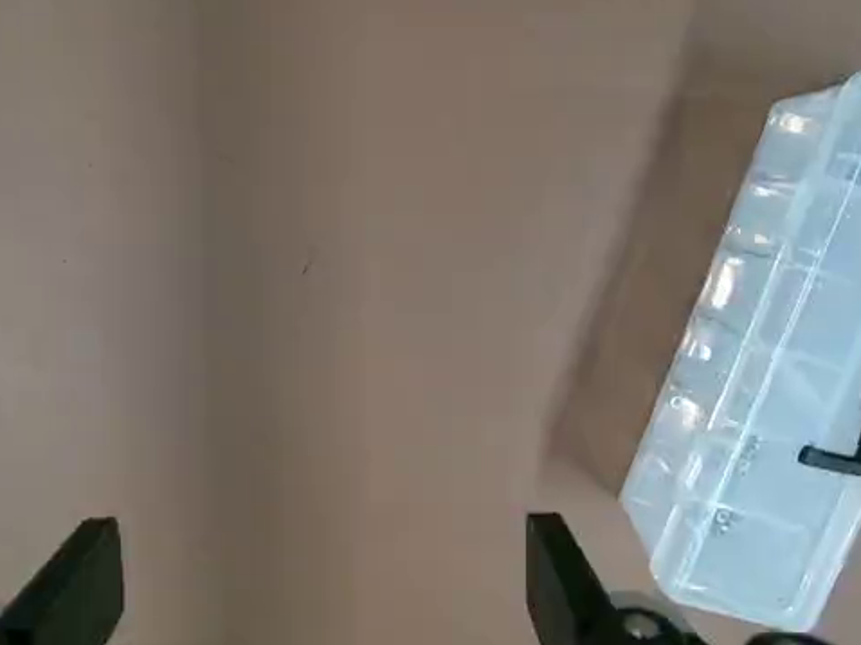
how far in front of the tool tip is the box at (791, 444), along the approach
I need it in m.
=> 0.301 m
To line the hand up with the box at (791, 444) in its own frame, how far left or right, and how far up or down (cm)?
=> right by 29.2 cm, down by 9.4 cm
